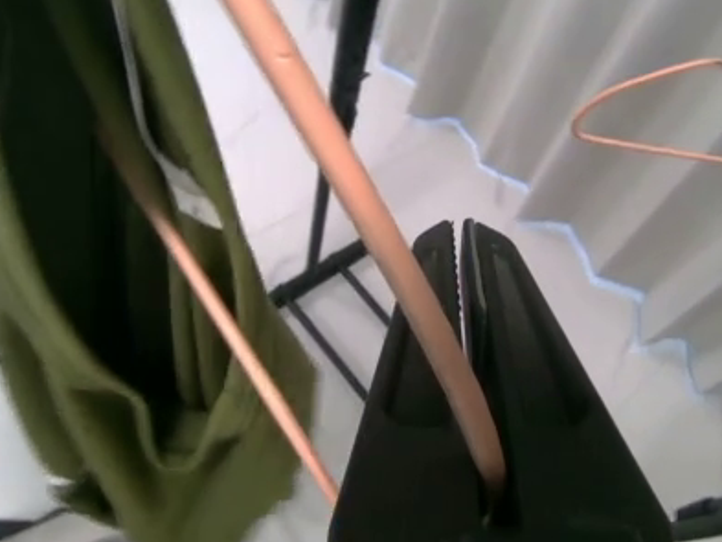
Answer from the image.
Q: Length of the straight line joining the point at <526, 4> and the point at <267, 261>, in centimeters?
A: Looks like 81.0 cm.
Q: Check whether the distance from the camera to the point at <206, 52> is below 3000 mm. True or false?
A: True.
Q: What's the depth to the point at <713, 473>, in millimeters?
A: Roughly 1223 mm.
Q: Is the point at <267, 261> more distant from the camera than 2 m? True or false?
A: False.
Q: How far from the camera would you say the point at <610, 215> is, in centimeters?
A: Close to 132.8 cm.
